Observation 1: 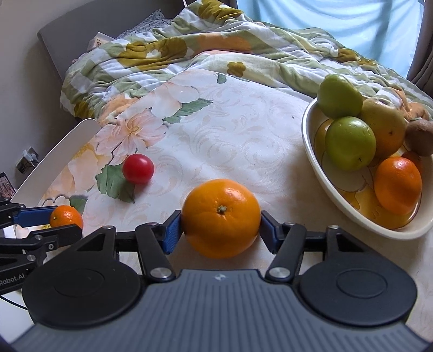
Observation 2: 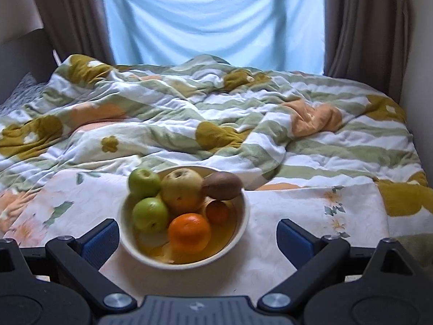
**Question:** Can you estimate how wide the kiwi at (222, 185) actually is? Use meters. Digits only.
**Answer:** 0.040

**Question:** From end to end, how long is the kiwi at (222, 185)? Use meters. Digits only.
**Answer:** 0.058

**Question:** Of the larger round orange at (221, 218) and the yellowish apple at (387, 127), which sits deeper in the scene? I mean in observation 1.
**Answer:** yellowish apple

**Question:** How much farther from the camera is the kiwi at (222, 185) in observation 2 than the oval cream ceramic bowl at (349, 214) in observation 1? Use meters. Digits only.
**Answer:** 0.238

